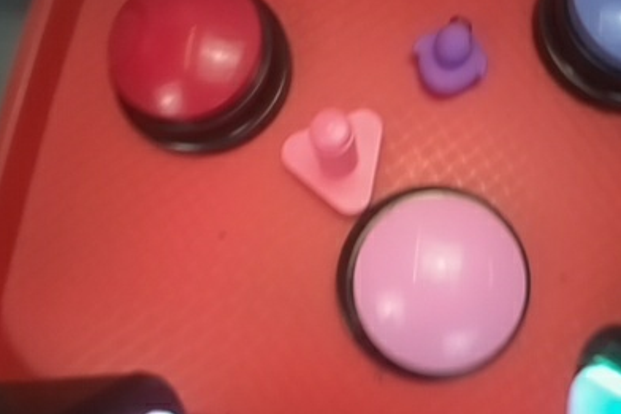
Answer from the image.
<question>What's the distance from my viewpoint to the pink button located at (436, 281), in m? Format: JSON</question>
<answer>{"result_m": 0.211}</answer>
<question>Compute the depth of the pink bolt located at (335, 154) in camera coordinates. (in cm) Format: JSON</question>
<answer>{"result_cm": 20.4}</answer>
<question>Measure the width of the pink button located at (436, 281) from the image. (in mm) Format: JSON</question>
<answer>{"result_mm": 78}</answer>
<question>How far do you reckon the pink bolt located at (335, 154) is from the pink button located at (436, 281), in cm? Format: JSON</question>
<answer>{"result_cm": 6.5}</answer>
